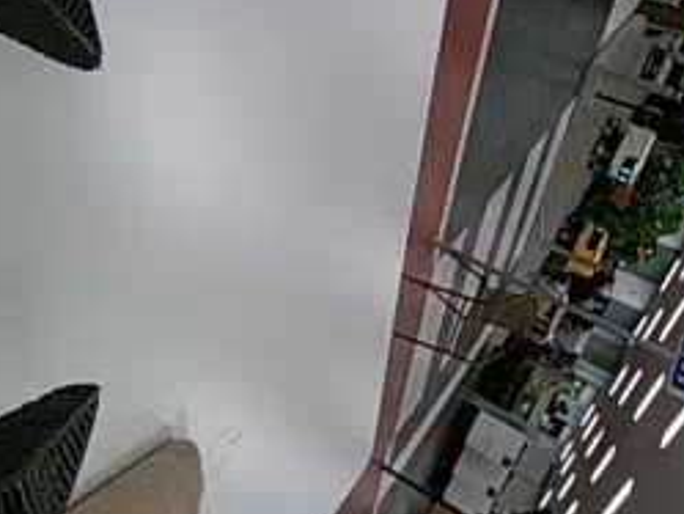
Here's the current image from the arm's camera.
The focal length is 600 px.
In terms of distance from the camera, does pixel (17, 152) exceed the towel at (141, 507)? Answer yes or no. No.
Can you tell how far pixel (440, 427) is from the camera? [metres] ~7.057 metres.
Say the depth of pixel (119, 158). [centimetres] ~27.1 centimetres.
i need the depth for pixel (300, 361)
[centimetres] ~57.1 centimetres.
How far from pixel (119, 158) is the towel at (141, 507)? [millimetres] ~232 millimetres.
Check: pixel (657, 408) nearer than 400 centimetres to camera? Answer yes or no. No.
